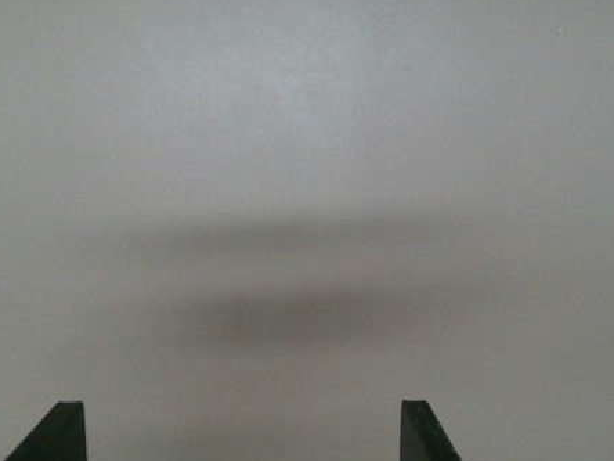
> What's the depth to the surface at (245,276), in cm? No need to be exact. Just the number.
50
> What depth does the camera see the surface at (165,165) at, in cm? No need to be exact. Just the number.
48
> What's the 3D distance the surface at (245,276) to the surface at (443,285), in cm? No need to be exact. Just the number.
18
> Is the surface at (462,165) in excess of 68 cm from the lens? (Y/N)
N.
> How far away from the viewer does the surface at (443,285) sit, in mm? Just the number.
508
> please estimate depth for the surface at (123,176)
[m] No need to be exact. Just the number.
0.48
